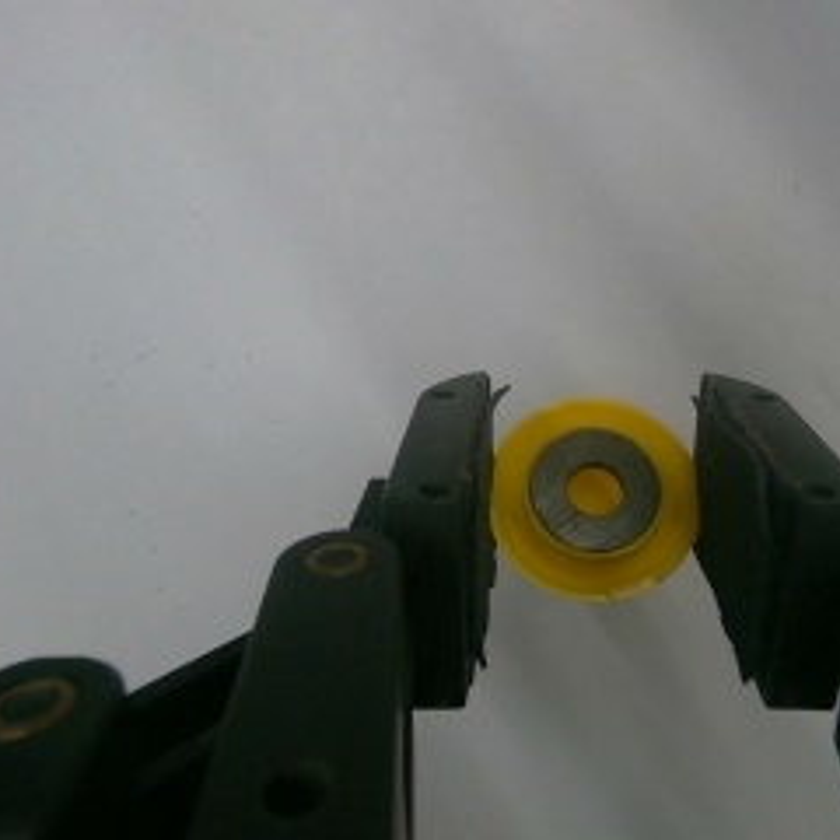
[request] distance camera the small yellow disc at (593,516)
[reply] 3.4 in
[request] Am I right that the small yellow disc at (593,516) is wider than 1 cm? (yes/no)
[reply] yes
